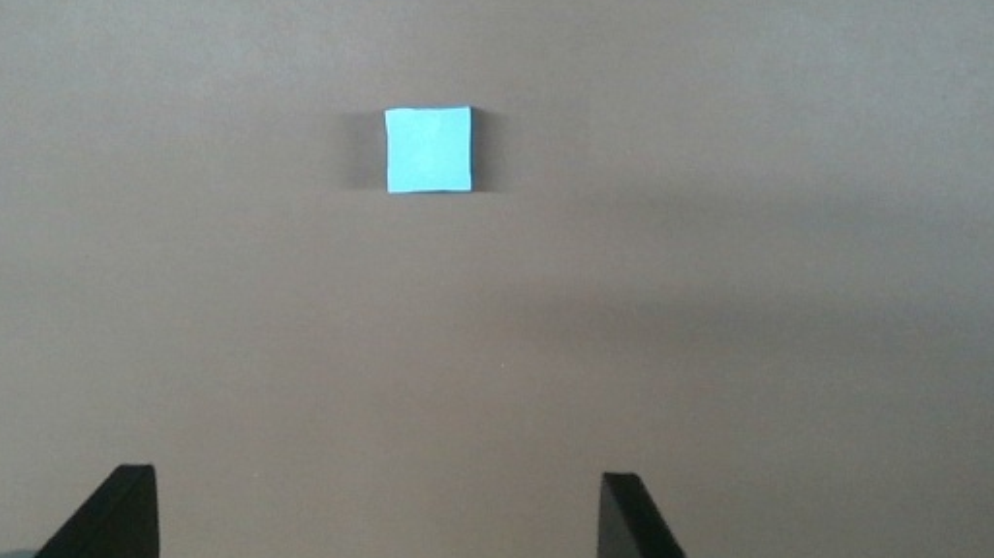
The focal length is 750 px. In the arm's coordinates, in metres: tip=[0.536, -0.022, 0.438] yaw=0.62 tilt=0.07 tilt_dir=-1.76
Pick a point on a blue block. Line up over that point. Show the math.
Blue block: at (427, 140)
Spot straight below the gripper: (440, 235)
Error right in the image ≈ -0.006 m
Error up in the image ≈ 0.076 m
Image right, in the arm's axes = (cos(yaw), sin(yaw)) = (cos(0.62), sin(0.62)) = (0.814, 0.581)
Image up, in the arm's axes = (-sin(yaw), cos(yaw)) = (-0.581, 0.814)
Move = error right × image right + error up × image up = -0.006 × (0.814, 0.581) + 0.076 × (-0.581, 0.814) = (-0.049, 0.058) m
New position = tip + move = (0.536, -0.022) + (-0.049, 0.058) = (0.487, 0.036) m
Length of the move = √((-0.049)² + 0.058²) = 0.076 m
Lined up before the move (within 0.02 m)? 0.076 ≥ 0.02, so no
